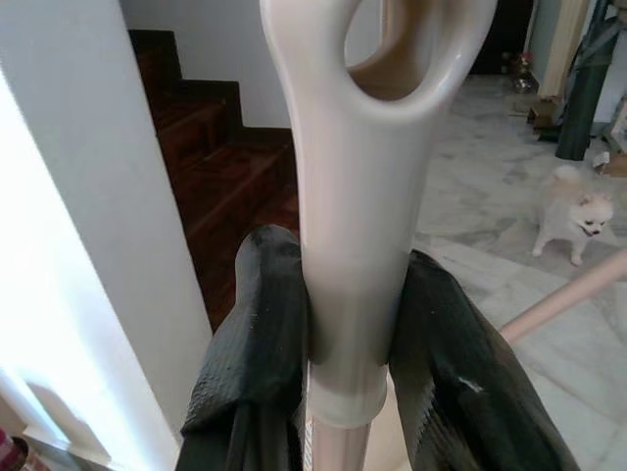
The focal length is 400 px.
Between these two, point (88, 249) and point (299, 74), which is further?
point (88, 249)

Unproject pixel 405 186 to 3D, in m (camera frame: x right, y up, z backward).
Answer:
(0.014, 0.007, -0.063)

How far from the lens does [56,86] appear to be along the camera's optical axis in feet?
1.149

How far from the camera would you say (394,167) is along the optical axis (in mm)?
60

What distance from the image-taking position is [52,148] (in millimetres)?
355

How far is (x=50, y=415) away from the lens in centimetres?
78.3

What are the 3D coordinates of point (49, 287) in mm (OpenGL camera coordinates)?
(-317, -65, -470)

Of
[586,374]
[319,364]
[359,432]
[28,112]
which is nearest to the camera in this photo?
[319,364]

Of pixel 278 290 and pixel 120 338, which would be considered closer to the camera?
pixel 278 290

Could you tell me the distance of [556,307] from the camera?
1.114 feet

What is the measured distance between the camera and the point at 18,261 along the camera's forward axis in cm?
46.2

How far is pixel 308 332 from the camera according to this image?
76 millimetres

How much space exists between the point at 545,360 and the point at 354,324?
111.4 centimetres

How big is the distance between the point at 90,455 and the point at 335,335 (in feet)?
3.225

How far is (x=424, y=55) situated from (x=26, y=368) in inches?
33.49

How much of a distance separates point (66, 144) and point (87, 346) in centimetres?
29.2

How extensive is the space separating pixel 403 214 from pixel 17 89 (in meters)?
0.378

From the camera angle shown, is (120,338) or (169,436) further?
(169,436)

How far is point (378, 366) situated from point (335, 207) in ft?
0.137

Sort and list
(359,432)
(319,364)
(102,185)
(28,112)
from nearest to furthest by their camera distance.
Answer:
(319,364) → (359,432) → (28,112) → (102,185)

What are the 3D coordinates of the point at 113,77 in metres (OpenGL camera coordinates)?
(-0.208, 0.158, -0.404)

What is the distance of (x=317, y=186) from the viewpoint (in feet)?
0.208

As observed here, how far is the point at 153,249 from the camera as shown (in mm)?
498
